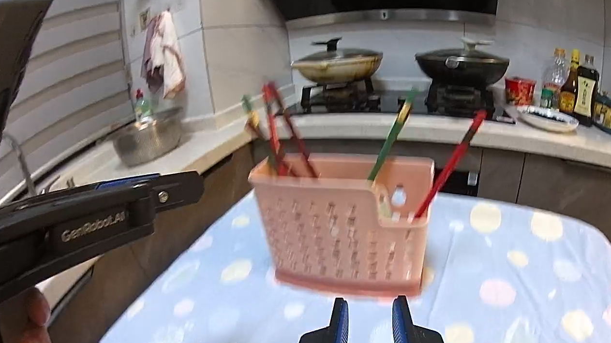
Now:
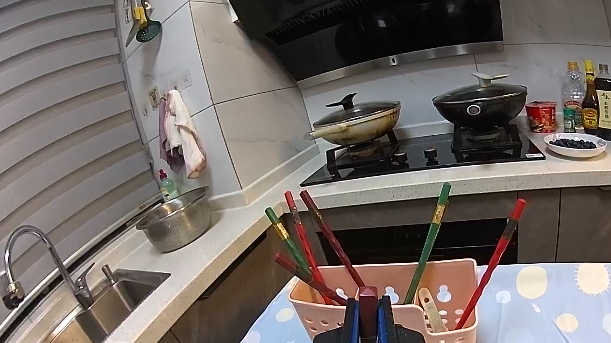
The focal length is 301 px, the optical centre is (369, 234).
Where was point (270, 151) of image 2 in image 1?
[248, 83]
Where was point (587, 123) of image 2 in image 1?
[563, 106]
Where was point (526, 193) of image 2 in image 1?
[491, 152]
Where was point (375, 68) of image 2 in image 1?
[365, 19]
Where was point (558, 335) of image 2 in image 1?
[508, 267]
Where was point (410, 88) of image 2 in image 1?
[395, 44]
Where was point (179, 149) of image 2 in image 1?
[161, 69]
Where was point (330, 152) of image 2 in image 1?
[306, 89]
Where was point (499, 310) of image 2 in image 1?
[450, 236]
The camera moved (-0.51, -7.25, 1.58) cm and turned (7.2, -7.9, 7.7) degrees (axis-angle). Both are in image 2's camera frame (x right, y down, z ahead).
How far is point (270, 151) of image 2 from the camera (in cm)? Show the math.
In image 1: (248, 83)
Lens distortion: too large to triangulate
Estimated depth: about 106.6 cm
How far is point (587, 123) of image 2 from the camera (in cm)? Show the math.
In image 1: (563, 106)
Lens distortion: too large to triangulate
Estimated depth: about 82.6 cm
